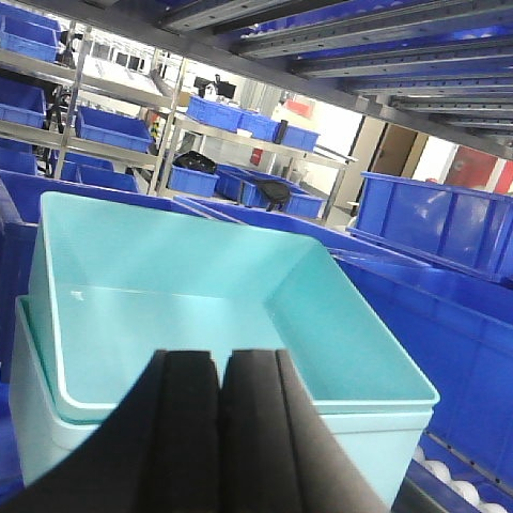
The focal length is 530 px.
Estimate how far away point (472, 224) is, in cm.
104.9
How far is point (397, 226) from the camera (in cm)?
120.5
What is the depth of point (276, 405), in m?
0.097
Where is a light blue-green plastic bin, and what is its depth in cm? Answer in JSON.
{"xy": [145, 280], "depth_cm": 57.9}
